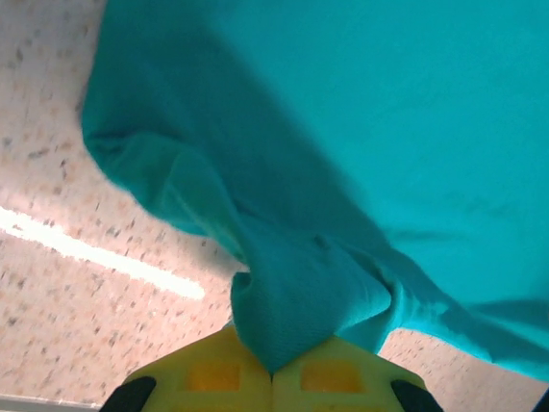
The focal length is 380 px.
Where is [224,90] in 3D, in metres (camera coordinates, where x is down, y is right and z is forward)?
(-0.050, -0.022, 0.160)

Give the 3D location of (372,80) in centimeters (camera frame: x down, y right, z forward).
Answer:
(-6.7, 5.2, 19.8)

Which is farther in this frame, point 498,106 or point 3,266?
point 498,106

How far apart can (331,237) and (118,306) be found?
11.9 cm

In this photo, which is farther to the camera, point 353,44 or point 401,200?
point 401,200

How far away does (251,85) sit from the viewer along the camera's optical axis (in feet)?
0.543

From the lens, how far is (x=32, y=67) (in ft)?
0.399

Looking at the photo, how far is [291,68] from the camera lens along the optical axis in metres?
0.172

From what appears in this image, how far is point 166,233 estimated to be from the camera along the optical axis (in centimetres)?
17.0

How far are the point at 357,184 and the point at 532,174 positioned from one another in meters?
0.195

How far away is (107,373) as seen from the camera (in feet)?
0.598

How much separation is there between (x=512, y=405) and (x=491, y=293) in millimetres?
344

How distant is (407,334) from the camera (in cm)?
32.2

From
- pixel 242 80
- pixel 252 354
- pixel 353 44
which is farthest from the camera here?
pixel 353 44

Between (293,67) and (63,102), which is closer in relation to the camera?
(63,102)

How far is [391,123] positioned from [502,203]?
15.9 centimetres

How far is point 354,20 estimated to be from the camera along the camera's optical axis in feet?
0.580

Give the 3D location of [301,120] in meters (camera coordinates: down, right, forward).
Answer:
(-0.042, 0.013, 0.186)

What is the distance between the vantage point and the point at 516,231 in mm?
339

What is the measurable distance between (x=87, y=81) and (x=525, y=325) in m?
0.456

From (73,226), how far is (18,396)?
0.275 ft

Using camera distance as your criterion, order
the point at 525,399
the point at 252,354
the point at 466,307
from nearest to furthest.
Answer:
1. the point at 252,354
2. the point at 466,307
3. the point at 525,399

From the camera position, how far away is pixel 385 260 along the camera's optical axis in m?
0.256
